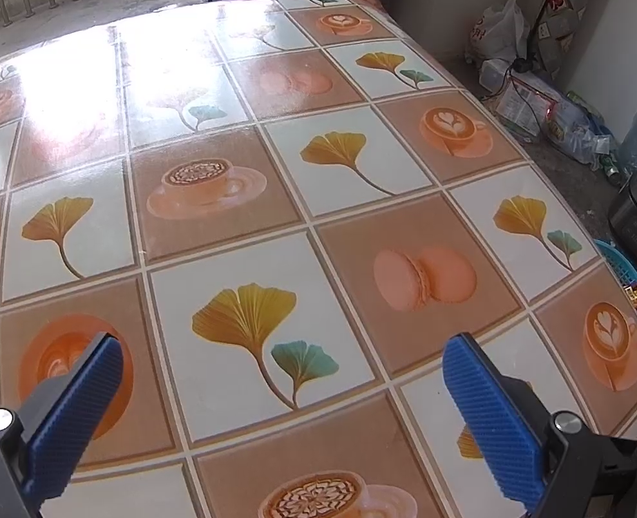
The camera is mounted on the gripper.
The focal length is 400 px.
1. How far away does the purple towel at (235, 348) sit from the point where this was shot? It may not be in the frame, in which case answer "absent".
absent
